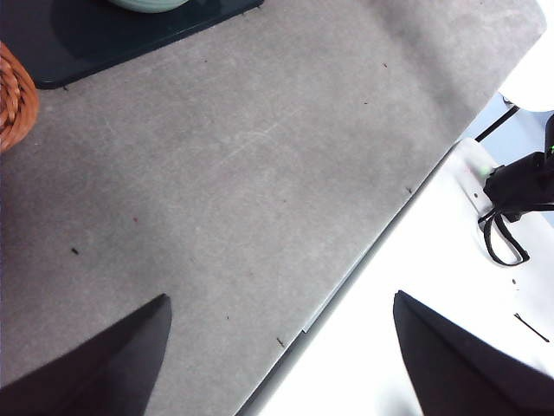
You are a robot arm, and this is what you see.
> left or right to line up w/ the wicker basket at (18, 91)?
The side of the gripper that the wicker basket is on is the left.
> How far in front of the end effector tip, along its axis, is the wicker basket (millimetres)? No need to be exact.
Along the gripper's pointing direction, the wicker basket lies ahead of the fingertips by 118 millimetres.
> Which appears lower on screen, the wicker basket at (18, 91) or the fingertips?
In the photo, the fingertips appear lower than the wicker basket at (18, 91).
